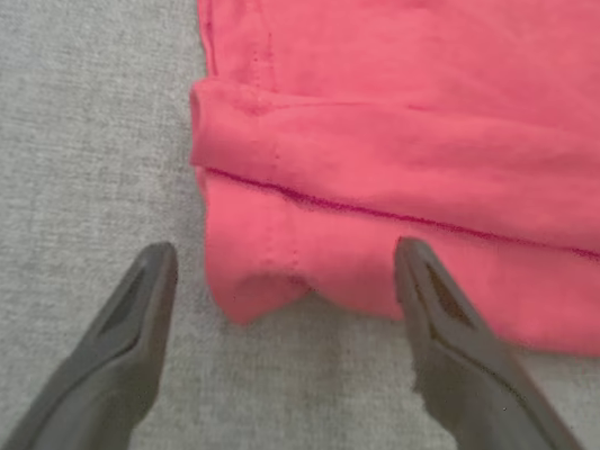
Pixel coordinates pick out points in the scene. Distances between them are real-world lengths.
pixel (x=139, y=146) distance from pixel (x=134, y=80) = 2.2 cm.
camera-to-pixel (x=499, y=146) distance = 14.0 cm.
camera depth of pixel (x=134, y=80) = 14.5 cm.
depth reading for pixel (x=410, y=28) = 17.6 cm.
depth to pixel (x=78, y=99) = 13.7 cm.
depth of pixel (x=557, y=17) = 21.3 cm.
